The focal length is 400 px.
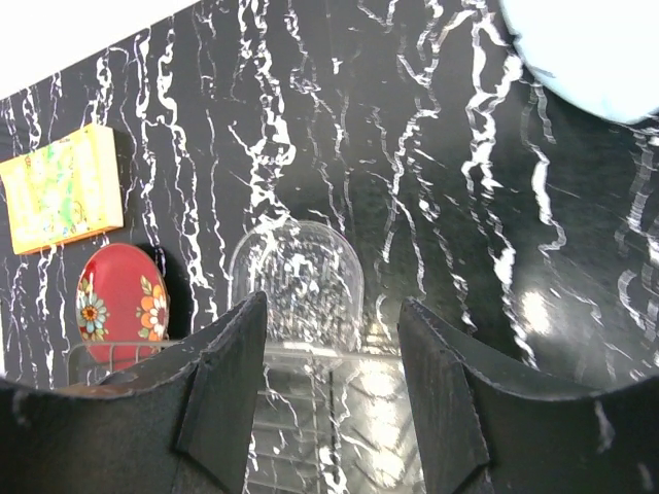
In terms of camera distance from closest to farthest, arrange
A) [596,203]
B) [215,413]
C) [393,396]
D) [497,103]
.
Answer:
[215,413], [596,203], [497,103], [393,396]

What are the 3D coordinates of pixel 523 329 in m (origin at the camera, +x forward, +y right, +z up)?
(0.322, 0.152, -0.063)

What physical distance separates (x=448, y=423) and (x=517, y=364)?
0.019m

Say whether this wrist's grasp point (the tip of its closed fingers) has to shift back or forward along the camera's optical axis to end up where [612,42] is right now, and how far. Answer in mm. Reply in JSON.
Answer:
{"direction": "forward", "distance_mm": 72}

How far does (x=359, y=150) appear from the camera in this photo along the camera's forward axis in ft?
1.245

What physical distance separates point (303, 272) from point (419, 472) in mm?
211

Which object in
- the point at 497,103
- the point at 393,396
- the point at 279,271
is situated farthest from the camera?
the point at 279,271

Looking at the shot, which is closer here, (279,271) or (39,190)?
(279,271)

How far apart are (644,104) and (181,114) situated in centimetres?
43.6

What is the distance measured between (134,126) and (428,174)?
1.228 ft

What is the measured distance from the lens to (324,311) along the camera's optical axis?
0.392 meters

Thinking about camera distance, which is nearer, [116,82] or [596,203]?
[596,203]

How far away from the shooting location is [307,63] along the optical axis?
402mm

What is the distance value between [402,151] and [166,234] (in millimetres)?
292

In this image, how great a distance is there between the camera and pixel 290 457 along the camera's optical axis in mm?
407

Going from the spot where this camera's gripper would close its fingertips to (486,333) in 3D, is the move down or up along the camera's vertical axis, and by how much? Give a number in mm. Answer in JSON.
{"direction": "down", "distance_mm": 49}

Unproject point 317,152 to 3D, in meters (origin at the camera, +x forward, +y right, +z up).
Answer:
(0.397, -0.016, 0.097)

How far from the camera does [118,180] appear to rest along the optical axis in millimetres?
510

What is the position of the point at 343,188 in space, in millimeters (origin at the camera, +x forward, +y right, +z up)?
(385, 9, 60)

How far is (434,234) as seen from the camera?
351 mm

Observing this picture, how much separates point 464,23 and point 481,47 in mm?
27

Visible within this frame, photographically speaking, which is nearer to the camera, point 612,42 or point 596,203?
point 612,42

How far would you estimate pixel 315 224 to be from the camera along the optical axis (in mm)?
397

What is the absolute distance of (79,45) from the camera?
0.519m

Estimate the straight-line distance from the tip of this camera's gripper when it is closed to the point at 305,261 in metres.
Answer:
0.254

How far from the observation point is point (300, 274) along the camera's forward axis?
1.323 feet

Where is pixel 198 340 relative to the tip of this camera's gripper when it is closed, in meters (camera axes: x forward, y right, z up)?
(-0.050, -0.032, -0.003)
